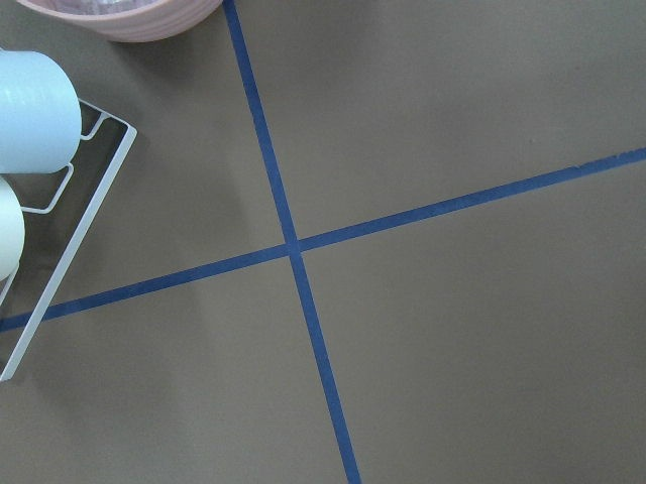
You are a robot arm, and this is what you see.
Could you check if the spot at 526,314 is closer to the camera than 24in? Yes.
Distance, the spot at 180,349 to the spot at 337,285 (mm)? 135mm.
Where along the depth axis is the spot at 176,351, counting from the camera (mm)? 373mm.
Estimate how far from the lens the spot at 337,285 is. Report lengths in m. 0.373m.
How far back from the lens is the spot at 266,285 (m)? 0.375m.
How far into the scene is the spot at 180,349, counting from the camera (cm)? 37.3cm.
